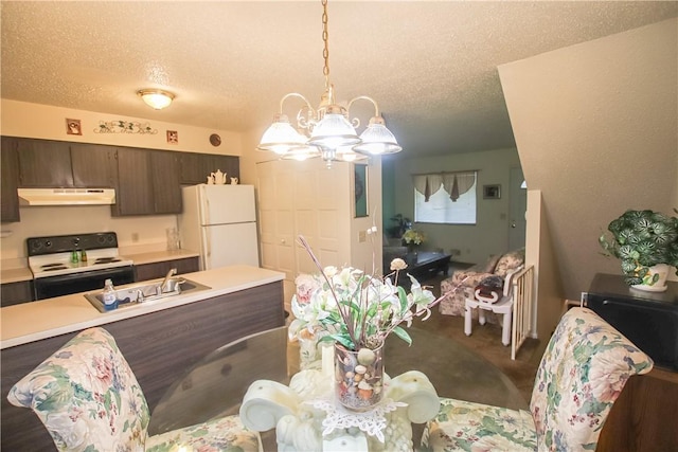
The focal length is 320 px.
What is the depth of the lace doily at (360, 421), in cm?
90.0
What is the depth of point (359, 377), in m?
0.916
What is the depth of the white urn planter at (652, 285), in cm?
174.5
